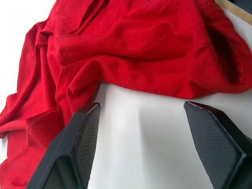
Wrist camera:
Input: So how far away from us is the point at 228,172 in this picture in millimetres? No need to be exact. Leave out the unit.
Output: 60
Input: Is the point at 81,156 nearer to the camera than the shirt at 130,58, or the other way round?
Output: point at 81,156
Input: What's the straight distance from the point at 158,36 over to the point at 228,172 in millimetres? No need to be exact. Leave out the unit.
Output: 85
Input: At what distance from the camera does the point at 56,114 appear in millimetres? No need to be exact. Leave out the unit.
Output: 151
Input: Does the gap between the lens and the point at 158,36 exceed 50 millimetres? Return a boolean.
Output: true
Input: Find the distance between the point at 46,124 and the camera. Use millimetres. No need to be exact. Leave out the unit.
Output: 142
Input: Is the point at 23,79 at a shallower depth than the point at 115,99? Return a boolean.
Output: false
